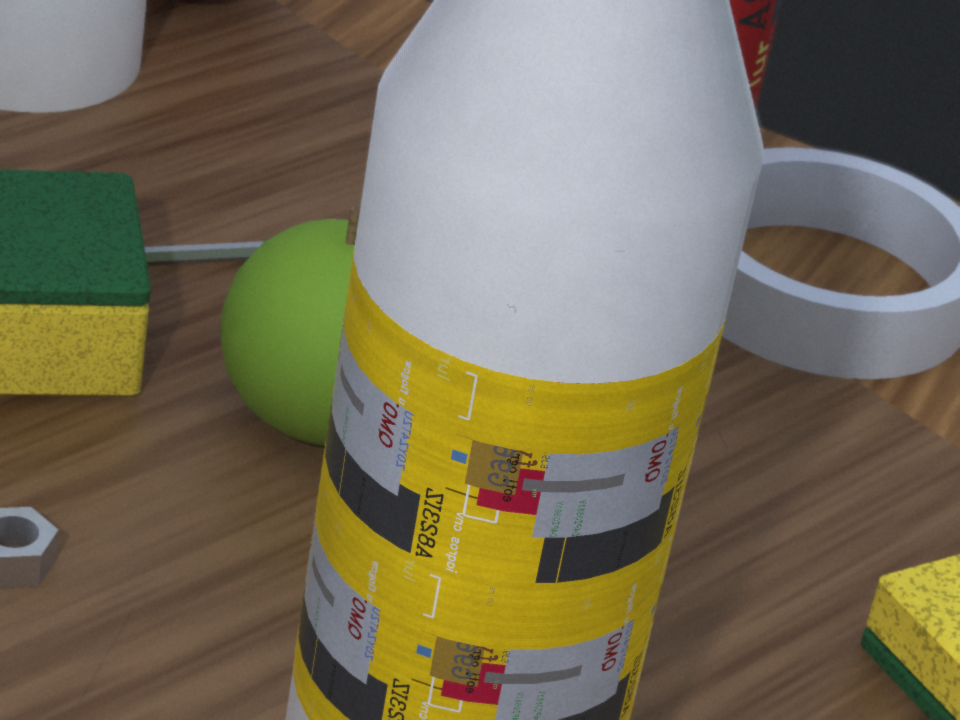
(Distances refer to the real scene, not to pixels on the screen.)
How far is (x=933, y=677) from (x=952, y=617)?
16 mm

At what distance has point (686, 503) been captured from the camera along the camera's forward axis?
2.484 feet

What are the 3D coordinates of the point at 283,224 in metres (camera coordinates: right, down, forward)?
(-0.060, -0.041, 0.843)

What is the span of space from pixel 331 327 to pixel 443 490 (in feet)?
0.578

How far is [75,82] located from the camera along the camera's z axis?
0.875 meters

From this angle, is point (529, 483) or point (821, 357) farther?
point (821, 357)

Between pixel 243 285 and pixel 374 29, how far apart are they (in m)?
0.243

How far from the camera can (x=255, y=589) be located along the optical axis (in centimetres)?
70.0

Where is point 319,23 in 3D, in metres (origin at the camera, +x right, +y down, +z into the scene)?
(-0.055, -0.115, 0.953)

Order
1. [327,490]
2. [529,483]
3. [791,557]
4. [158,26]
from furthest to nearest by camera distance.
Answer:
[158,26]
[791,557]
[327,490]
[529,483]

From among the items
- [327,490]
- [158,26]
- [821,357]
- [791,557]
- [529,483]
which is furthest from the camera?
[158,26]

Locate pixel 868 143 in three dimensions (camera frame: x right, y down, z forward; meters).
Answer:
(0.314, -0.175, 2.249)

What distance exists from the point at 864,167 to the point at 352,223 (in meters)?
0.216

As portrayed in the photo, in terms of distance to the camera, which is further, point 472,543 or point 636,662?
point 636,662

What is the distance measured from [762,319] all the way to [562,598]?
270 mm

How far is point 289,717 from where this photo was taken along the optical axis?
0.619 metres

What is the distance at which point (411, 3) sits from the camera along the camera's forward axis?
976 millimetres

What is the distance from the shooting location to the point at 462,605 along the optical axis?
1.839ft

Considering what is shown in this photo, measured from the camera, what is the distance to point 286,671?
0.676 m

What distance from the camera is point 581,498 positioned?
547 millimetres

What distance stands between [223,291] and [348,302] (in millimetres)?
255

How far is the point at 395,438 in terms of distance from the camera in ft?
1.800

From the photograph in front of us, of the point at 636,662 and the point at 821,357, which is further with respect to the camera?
the point at 821,357
